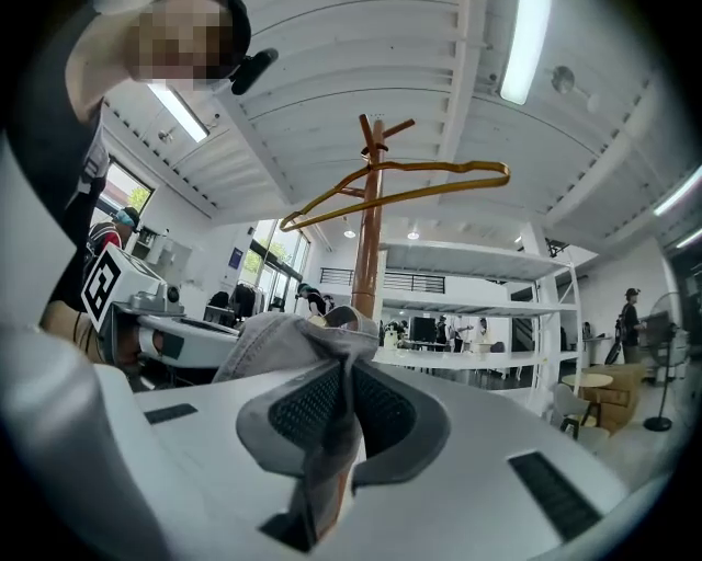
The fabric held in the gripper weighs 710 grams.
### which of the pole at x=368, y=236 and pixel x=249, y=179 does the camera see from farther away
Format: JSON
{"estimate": "pixel x=249, y=179"}

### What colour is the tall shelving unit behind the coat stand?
White

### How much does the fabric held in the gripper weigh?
The fabric held in the gripper weighs 710 grams.

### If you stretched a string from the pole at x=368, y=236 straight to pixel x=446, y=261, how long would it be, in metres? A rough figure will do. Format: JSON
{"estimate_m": 1.4}

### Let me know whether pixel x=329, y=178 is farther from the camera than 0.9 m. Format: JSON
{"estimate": true}

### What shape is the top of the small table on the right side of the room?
Round

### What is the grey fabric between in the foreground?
The grey fabric is between the two dark jaws of the gripper.

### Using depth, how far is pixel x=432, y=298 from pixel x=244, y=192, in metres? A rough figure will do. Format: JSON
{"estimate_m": 3.0}

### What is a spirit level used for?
A spirit level is used to check whether a surface is perfectly horizontal or vertical.

